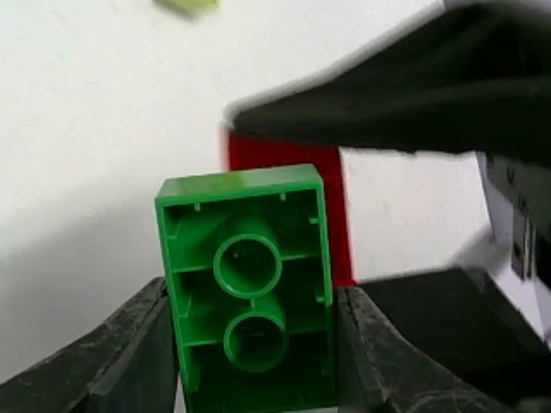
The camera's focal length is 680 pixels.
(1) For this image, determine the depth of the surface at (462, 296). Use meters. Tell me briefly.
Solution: Approximately 0.214 metres.
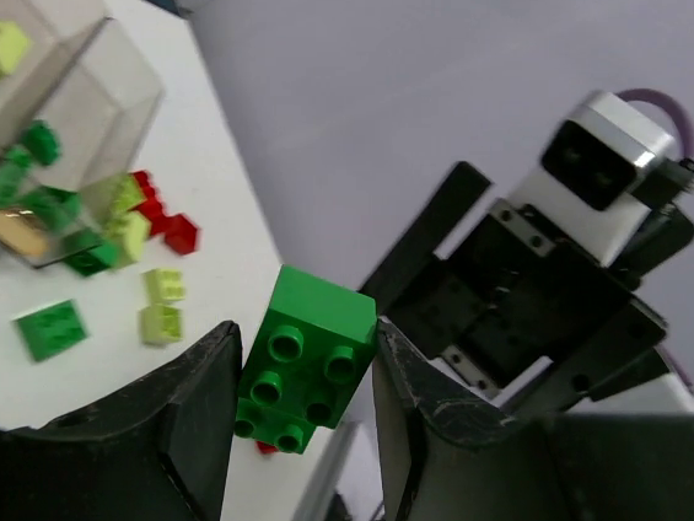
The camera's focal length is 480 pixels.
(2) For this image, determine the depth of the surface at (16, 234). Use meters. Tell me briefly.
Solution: Approximately 0.298 metres.
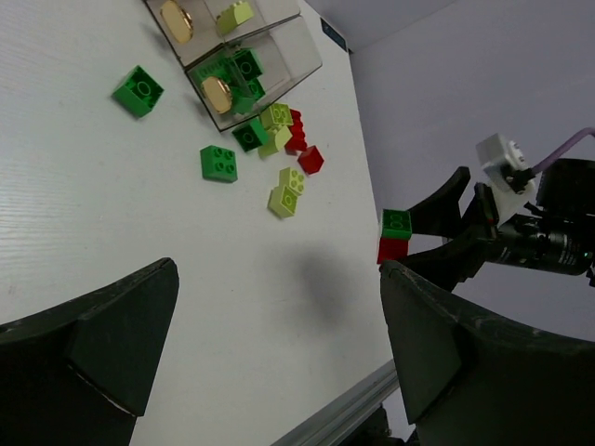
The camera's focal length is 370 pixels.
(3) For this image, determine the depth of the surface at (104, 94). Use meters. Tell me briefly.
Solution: Approximately 0.328 metres.
